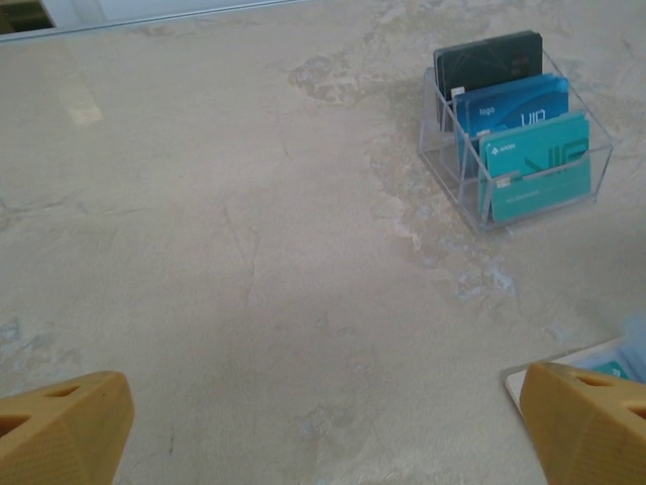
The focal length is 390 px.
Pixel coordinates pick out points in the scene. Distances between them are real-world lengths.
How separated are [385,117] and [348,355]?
219 millimetres

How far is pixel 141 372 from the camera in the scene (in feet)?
0.762

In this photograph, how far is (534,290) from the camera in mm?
261

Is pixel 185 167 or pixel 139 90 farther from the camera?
pixel 139 90

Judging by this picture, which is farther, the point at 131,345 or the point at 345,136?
the point at 345,136

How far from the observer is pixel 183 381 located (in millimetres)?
229

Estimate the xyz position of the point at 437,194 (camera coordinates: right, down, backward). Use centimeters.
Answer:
(9.2, -3.5, -30.6)

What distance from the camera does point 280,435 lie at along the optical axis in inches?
8.40

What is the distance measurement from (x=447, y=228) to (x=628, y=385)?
0.219 meters

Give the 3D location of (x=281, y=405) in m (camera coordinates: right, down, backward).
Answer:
(-0.021, 0.094, -0.222)

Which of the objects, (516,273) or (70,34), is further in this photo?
(70,34)

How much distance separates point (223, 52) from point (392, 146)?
0.218 metres

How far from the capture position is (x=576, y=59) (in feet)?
1.330

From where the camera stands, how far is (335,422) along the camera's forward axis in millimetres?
217

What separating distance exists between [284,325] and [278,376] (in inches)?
1.23

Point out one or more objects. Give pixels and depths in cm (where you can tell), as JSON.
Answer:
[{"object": "teal card", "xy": [535, 167], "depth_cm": 27.9}, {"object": "black card", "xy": [489, 60], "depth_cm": 28.8}, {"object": "blue card", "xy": [514, 106], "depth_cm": 28.2}, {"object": "clear acrylic box", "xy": [445, 152]}]

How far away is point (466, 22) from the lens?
1.460ft

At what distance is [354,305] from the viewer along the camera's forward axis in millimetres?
255
